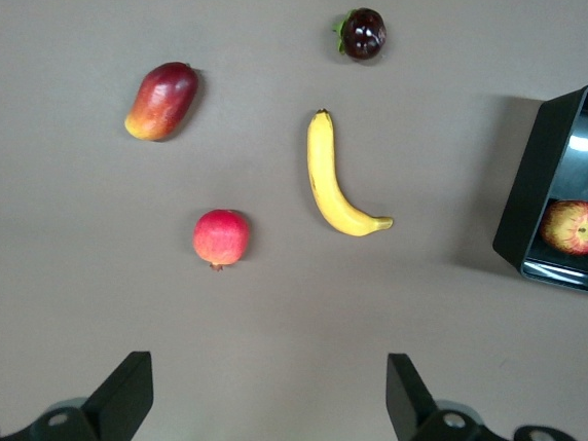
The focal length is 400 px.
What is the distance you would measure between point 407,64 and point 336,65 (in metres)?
0.097

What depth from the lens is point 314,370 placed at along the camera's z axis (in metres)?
0.643

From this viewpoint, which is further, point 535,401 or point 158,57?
point 535,401

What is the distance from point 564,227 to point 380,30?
1.145 ft

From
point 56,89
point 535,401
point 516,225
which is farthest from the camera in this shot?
point 535,401

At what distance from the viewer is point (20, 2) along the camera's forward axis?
0.555 metres

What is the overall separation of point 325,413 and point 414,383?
597 mm

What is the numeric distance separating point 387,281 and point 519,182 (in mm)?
233

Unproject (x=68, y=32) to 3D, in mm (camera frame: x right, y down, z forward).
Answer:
(-319, -266, 560)

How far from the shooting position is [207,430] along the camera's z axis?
674mm

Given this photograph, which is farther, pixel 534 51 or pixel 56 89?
pixel 56 89

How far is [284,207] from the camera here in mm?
594

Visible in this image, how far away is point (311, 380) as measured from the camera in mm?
647

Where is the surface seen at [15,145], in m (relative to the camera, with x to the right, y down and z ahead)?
(-0.418, -0.113, 0.594)

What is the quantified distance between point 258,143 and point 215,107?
80mm

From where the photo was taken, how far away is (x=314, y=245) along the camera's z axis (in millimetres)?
603

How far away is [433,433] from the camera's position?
99mm

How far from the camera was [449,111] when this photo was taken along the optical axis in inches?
21.92

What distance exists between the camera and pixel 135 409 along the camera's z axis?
135 millimetres

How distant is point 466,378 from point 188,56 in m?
0.649

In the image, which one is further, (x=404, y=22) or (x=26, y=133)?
(x=26, y=133)

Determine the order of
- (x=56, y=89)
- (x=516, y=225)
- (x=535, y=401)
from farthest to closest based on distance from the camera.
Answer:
(x=535, y=401)
(x=56, y=89)
(x=516, y=225)

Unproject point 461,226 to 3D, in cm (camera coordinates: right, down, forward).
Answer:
(24.7, 0.9, 58.8)
